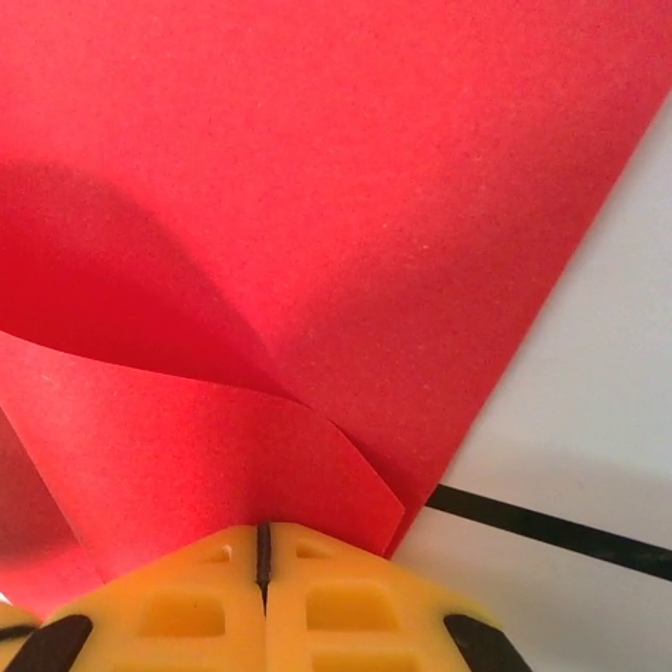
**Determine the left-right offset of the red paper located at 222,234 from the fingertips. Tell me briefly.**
6 mm left, roughly.

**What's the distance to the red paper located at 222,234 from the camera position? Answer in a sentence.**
Its depth is about 82 mm.

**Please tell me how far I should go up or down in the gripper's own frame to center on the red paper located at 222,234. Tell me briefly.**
Target offset 51 mm up.

